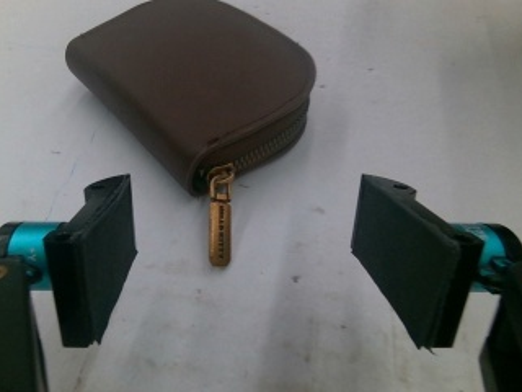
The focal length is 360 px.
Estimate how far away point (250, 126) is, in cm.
13.2
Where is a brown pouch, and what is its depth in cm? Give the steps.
Location: (199, 77)
Edge pixels: (150, 151), (296, 44)
Apparent size = sqrt((296 - 150)**2 + (151 - 44)**2) = 181 px
Physical size ~ 7.9 cm
Depth = focal length * physical size / apparent size = 360 * 7.9 / 181 = 15.7 cm
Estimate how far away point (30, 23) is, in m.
0.228
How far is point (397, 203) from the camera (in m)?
0.083
